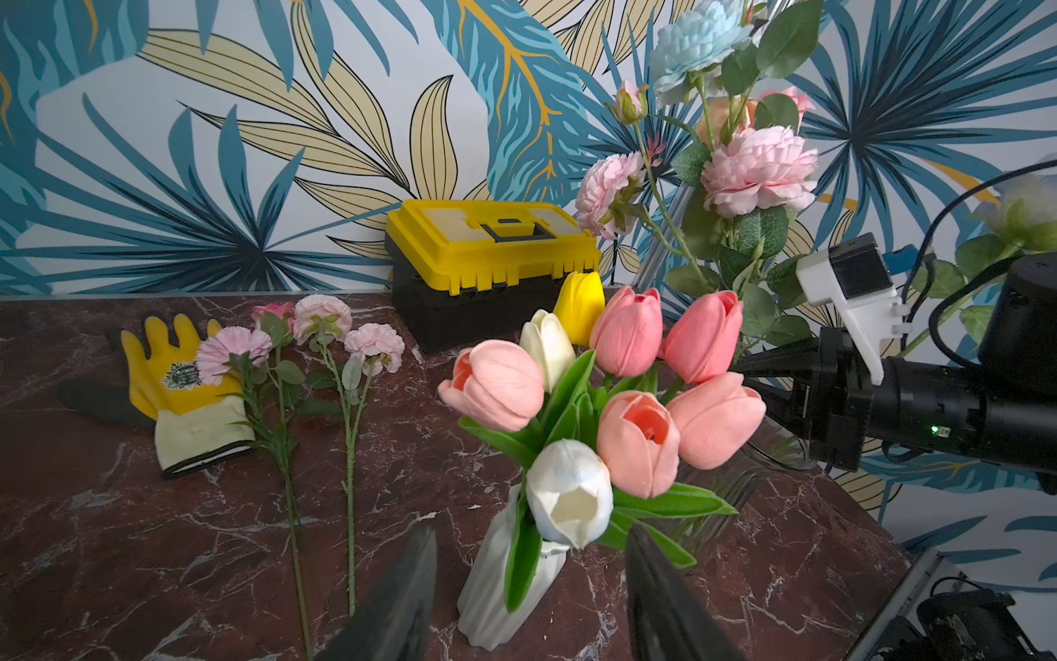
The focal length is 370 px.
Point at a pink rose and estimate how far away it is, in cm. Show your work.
Pixel: (372, 340)
Edges: (358, 328), (398, 368)
Size in the image = √((398 − 358)² + (368 − 328)²) = 57 px
Real size ≈ 7.6 cm
Distance from the camera = focal length × real size ÷ size in the image = 370 × 7.6 ÷ 57 = 49.3 cm
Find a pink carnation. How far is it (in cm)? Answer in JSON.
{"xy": [757, 171], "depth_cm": 27.4}
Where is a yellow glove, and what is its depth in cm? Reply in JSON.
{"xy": [196, 434], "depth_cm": 37.9}
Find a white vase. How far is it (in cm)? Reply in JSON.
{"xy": [490, 625], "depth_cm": 30.8}
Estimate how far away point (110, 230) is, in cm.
48.2
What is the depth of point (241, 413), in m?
0.413
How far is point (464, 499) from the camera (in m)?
0.436
